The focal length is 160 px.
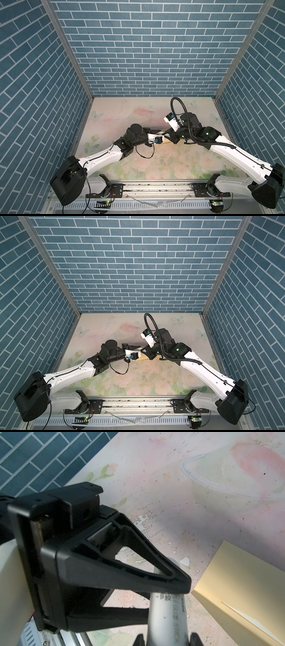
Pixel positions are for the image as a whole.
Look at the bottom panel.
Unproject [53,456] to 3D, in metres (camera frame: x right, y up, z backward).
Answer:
(-0.285, 0.253, -0.607)

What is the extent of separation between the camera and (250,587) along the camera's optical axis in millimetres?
261

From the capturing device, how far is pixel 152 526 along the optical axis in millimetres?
399

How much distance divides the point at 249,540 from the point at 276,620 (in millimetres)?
136

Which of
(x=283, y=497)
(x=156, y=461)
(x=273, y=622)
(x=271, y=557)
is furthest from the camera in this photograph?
(x=156, y=461)

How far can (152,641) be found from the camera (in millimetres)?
84

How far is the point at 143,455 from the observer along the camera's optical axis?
1.690 ft

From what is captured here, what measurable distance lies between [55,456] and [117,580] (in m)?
0.636

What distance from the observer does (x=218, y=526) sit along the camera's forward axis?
1.081ft

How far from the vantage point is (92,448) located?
2.160ft

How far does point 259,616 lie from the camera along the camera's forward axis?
0.789 feet

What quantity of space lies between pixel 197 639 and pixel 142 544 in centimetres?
7.7

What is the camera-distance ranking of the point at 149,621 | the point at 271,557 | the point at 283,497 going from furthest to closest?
1. the point at 283,497
2. the point at 271,557
3. the point at 149,621

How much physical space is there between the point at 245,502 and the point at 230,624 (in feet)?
0.754

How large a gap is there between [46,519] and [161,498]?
0.343 meters

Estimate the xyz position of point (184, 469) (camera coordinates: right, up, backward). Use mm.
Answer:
(113, 169, -427)

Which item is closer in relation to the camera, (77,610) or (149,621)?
(149,621)

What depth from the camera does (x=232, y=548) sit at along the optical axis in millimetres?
298

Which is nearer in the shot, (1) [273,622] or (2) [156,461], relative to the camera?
(1) [273,622]

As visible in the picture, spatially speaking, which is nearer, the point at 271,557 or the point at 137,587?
the point at 137,587

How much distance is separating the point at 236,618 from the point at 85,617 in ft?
0.828

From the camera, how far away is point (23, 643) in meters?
0.422

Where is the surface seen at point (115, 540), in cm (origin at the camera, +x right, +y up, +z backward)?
(-2.0, -0.2, -13.8)
